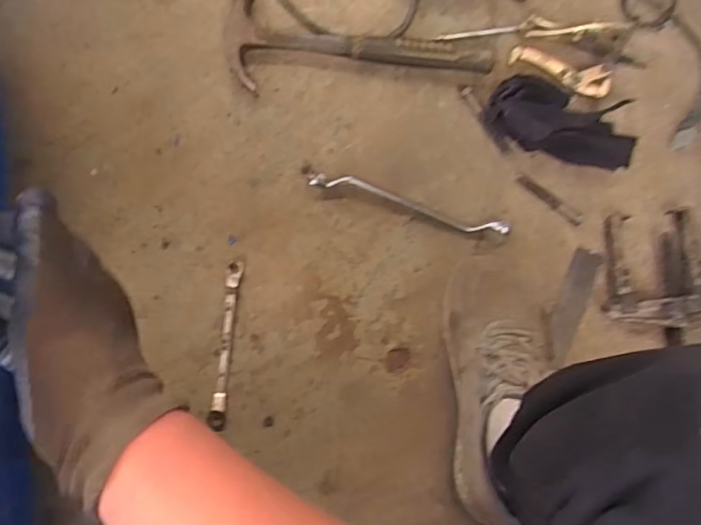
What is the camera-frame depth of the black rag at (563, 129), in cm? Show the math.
Opposite edges: (483, 109), (637, 139)
True size across the line of sight ≈ 18.9 cm
Apparent size = √((637 - 483)² + (139 - 109)²) = 157 px
Focal length ≈ 560 px
Distance = focal length · true size / apparent size = 560 · 18.9 / 157 = 67.4 cm
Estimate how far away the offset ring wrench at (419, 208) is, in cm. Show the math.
Opposite edges: (309, 174), (508, 233)
True size across the line of sight ≈ 25.0 cm
Apparent size = √((508 - 309)² + (233 - 174)²) = 208 px
Distance = focal length · true size / apparent size = 560 · 25.0 / 208 = 67.3 cm
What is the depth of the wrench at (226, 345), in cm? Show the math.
Opposite edges: (235, 260), (215, 431)
True size across the line of sight ≈ 20.2 cm
Apparent size = √((235 - 215)² + (431 - 260)²) = 172 px
Distance = focal length · true size / apparent size = 560 · 20.2 / 172 = 65.8 cm
